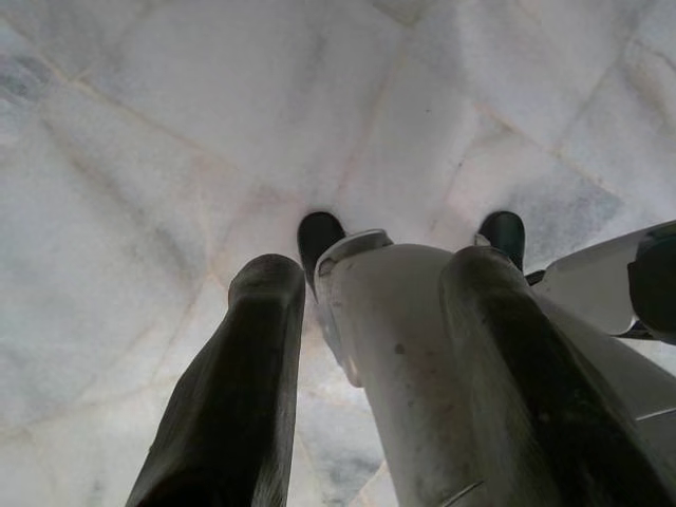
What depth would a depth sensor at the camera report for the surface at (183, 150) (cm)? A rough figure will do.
Looks like 58 cm.

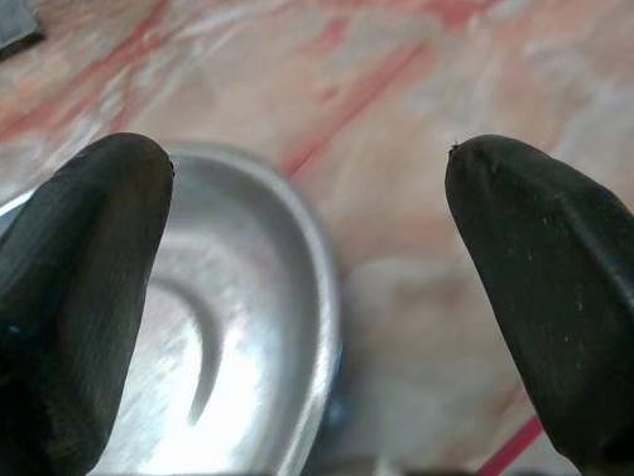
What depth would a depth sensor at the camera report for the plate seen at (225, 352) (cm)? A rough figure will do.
Looks like 16 cm.

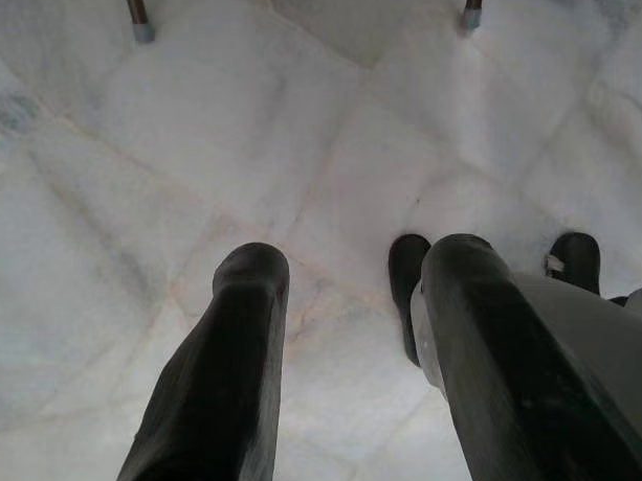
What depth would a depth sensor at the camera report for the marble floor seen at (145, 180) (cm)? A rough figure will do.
Looks like 61 cm.

